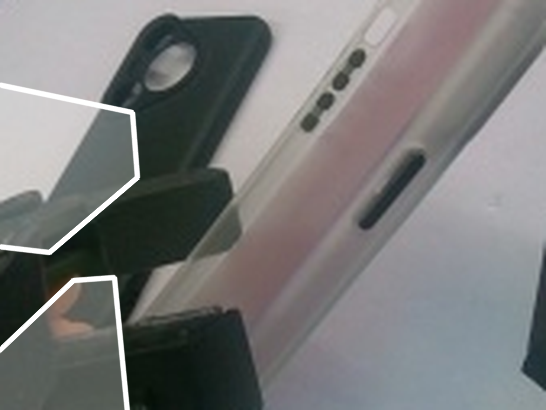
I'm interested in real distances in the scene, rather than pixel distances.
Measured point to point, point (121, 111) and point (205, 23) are 5.7 centimeters apart.
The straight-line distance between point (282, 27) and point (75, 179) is 11.9 centimeters.
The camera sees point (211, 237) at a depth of 19.7 centimeters.
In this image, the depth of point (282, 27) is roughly 33.2 centimeters.
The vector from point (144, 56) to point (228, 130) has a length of 7.0 centimeters.
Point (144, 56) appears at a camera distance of 35.0 centimeters.
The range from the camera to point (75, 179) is 32.7 centimeters.
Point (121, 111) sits 33.5 centimeters from the camera.
